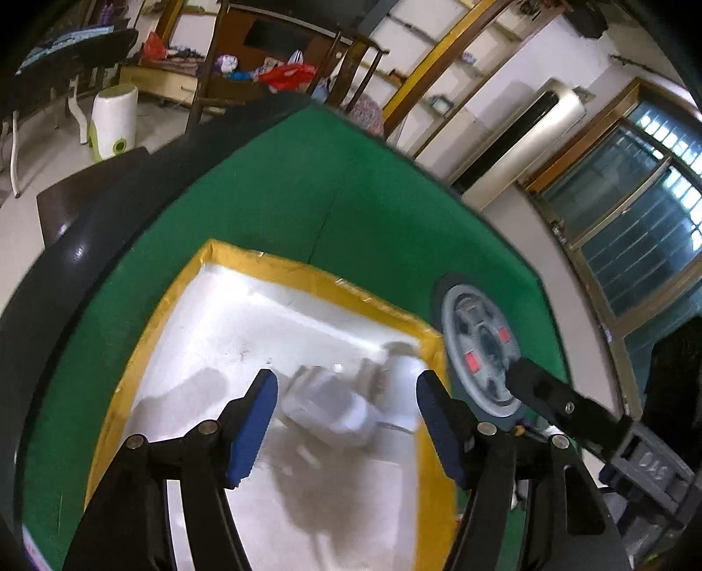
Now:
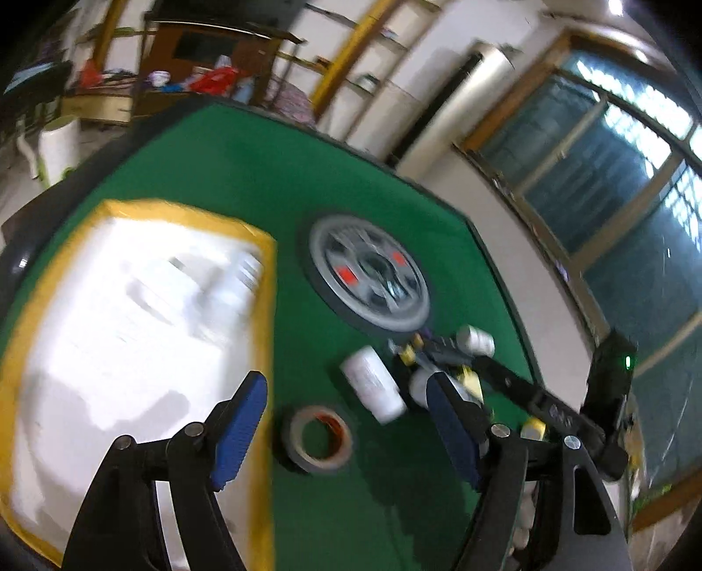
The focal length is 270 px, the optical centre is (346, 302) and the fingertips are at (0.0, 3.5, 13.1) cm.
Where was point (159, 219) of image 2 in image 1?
[287, 284]
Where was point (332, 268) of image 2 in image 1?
[461, 353]
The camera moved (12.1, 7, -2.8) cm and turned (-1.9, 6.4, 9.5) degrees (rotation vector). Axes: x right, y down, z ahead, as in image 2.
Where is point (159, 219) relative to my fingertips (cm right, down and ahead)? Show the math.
Same point in image 1: (287, 284)
Lens distortion: too large to triangulate
Depth by eye ≈ 19.1 cm
Right of the camera ≈ -16.8 cm
Down from the camera ≈ -7.5 cm
Offset = (right, down, depth) − fingertips = (-16.8, -7.5, 19.1) − (0.0, 3.5, 13.1) = (-16.8, -11.0, 6.0) cm
Would closing now pinch that exact spot? no
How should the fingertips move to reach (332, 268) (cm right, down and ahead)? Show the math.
Same point in image 1: (461, 353)
Lens distortion: too large to triangulate
Depth by eye ≈ 31.8 cm
Right of the camera = (x − centre x) × depth ÷ focal length = (332 − 346) × 31.8 ÷ 270 = -1.6 cm
Down from the camera = (y − centre y) × depth ÷ focal length = (268 − 302) × 31.8 ÷ 270 = -4.0 cm
Offset = (right, down, depth) − fingertips = (-1.6, -4.0, 31.8) − (0.0, 3.5, 13.1) = (-1.6, -7.5, 18.7) cm
Would closing now pinch that exact spot? no
